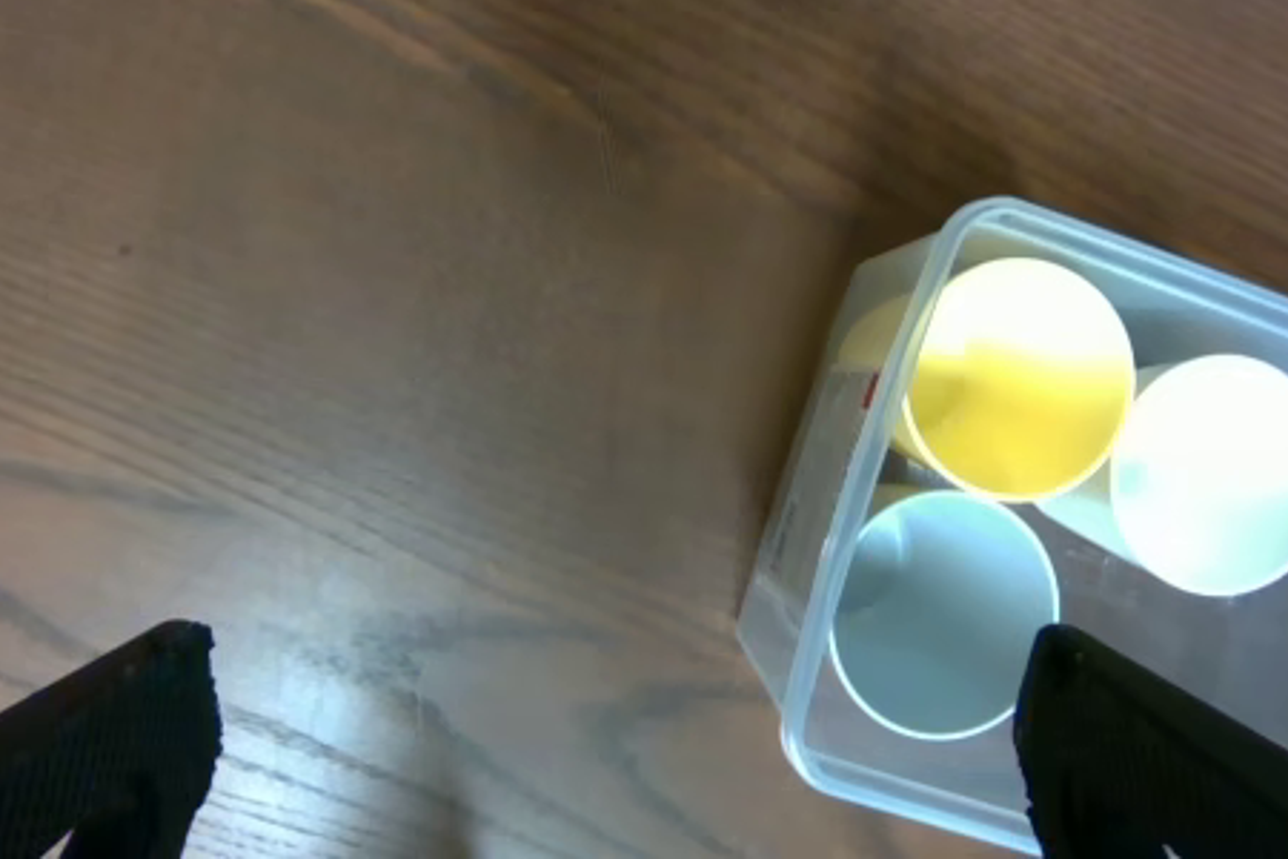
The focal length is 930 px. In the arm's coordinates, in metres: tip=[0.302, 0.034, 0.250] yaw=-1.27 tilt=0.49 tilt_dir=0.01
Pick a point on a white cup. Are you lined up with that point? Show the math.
White cup: pixel (1212, 491)
Where the gripper would land: (495, 446)
Error right in the image ≈ 0.221 m
Error up in the image ≈ -0.006 m
Image right, in the arm's axes = (cos(yaw), sin(yaw)) = (cos(-1.27), sin(-1.27)) = (0.296, -0.955)
Image up, in the arm's axes = (-sin(yaw), cos(yaw)) = (0.955, 0.296)
Move = error right * image right + error up * image up = 0.221 * (0.296, -0.955) + (-0.006) * (0.955, 0.296) = (0.060, -0.213) m
New position = tip + move = (0.302, 0.034) + (0.060, -0.213) = (0.362, -0.179) m
Length of the move = sqrt(0.060^2 + (-0.213)^2) = 0.221 m
Lined up (within 0.02 m)? 0.221 >= 0.02, so no
